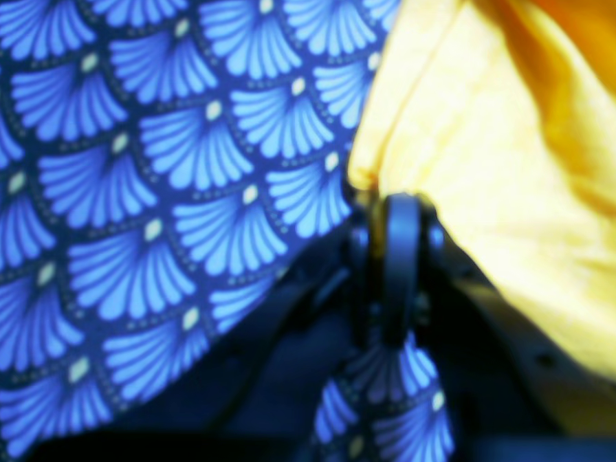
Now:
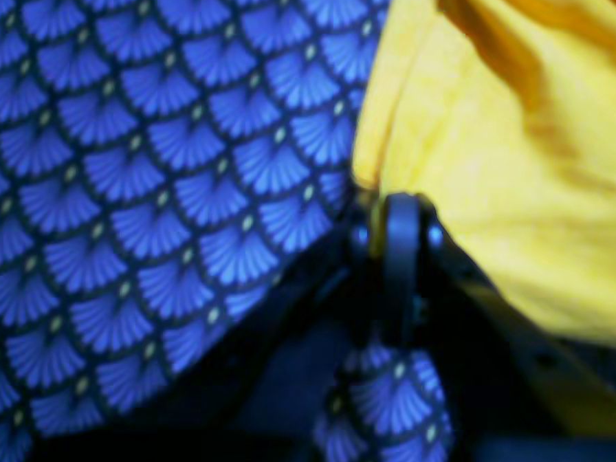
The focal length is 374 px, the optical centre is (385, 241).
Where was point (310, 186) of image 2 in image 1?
[196, 302]
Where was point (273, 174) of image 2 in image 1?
[137, 281]
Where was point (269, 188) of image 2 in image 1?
[127, 302]
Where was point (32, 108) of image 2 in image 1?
out of view
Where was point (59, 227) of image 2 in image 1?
out of view
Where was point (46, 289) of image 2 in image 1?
out of view
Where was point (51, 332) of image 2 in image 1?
out of view
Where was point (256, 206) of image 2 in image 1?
[102, 331]
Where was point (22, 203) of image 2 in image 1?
out of view
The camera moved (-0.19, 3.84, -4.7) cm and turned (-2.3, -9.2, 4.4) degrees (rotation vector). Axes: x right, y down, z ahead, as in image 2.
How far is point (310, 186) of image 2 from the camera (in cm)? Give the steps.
Match in image 1: (196, 302)
Lens distortion: small
Without the rotation = (196, 302) rotated by (2.3, 9.2, -4.4) degrees = (271, 294)
Shift in y = 294 - 186 = 108 px
Pixels from centre = 294 - 241 = 53 px
Depth = (focal length × move down - pixels from centre × move ahead) / shift = (374 × 3.84 - 53 × (-4.7)) / 108 = (1436.16 - (-249.1)) / 108 = 1685.26 / 108 = 15.6 cm
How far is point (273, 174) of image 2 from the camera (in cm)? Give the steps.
Match in image 1: (137, 281)
Lens distortion: small
Without the rotation = (137, 281) rotated by (2.3, 9.2, -4.4) degrees = (219, 278)
Shift in y = 278 - 174 = 104 px
Pixels from centre = 278 - 241 = 37 px
Depth = (focal length × move down - pixels from centre × move ahead) / shift = (374 × 3.84 - 37 × (-4.7)) / 104 = (1436.16 - (-173.9)) / 104 = 1610.06 / 104 = 15.5 cm
